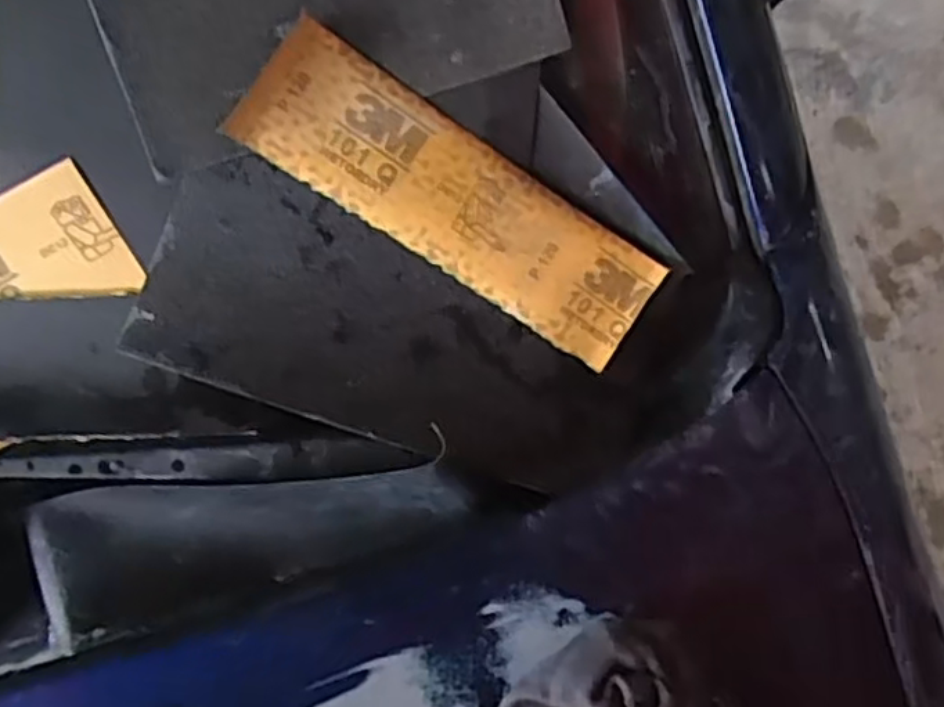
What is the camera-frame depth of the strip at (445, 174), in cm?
48.3
